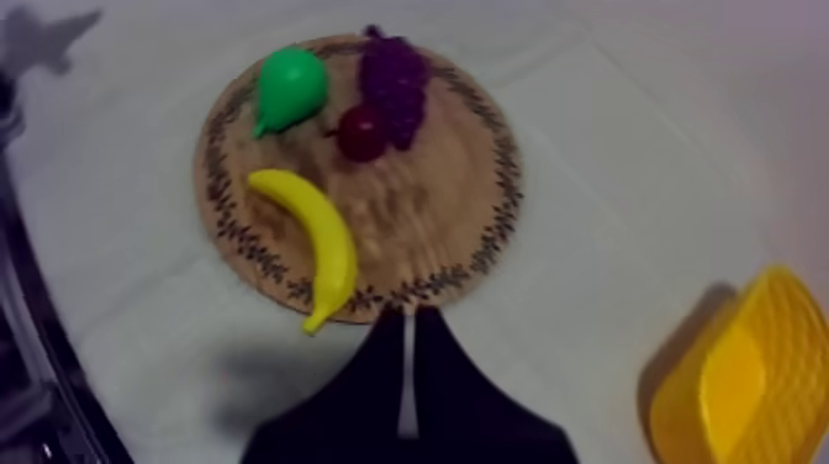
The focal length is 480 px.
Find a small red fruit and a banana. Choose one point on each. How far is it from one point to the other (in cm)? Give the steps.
Small red fruit: at (360, 131), depth: about 40.0 cm
Banana: at (274, 183), depth: about 37.7 cm
Offset across the image: about 8.2 cm
Depth offset = 40.0 - 37.7 = 2.3 cm
Straight-line distance = sqrt(offset across the image^2 + depth offset^2) = sqrt(8.2^2 + 2.3^2) = 8.5 cm
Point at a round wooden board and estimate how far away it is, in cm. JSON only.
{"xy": [427, 201], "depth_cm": 42.8}
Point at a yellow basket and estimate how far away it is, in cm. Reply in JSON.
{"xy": [740, 399], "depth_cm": 42.5}
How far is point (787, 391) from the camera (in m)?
0.405
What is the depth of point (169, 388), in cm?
32.4
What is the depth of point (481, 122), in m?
0.466
